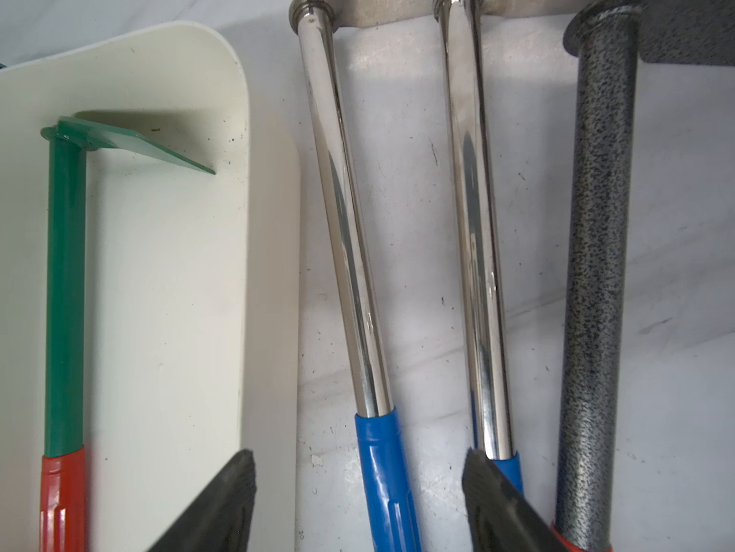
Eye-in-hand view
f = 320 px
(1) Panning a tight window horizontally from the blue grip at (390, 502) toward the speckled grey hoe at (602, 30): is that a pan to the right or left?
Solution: right
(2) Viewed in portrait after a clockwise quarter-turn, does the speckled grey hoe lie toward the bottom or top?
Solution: bottom
